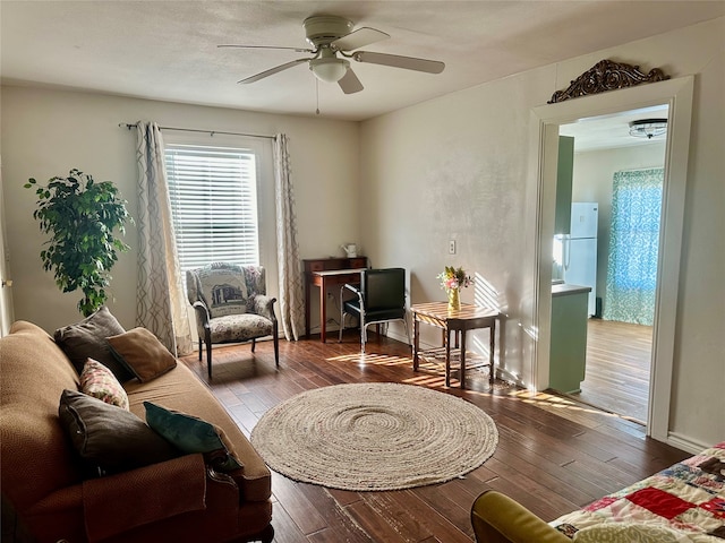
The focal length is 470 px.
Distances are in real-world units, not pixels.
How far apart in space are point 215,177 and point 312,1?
305 centimetres

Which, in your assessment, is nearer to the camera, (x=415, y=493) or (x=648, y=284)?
(x=415, y=493)

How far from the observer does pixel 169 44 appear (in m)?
3.06

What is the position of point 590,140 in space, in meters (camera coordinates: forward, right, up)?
(6.27, 3.02, 1.73)

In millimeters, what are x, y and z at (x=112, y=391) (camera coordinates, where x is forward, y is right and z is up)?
(2205, -1161, -561)

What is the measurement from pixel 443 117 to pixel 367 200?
1.65 m

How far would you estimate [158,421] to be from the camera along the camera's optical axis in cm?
171

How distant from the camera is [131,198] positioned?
4719 millimetres

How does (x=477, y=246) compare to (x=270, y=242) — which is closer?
(x=477, y=246)

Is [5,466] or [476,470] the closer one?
[5,466]

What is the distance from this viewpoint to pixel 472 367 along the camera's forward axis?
4.08 metres

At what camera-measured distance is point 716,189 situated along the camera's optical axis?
2.71m

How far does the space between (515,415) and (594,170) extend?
5.05 metres

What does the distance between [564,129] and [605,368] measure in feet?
9.00

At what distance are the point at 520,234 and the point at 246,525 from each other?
120 inches

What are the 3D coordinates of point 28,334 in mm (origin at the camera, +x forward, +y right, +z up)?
(2486, -1749, -330)

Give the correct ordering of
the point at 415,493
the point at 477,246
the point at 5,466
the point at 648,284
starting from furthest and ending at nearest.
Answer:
the point at 648,284, the point at 477,246, the point at 415,493, the point at 5,466

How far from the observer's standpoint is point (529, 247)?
384cm

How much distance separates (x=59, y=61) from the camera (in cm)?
342

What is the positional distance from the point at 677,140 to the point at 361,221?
379cm

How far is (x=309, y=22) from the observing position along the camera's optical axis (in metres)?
2.66

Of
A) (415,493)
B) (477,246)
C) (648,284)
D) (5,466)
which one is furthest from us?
(648,284)

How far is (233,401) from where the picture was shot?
3.73m
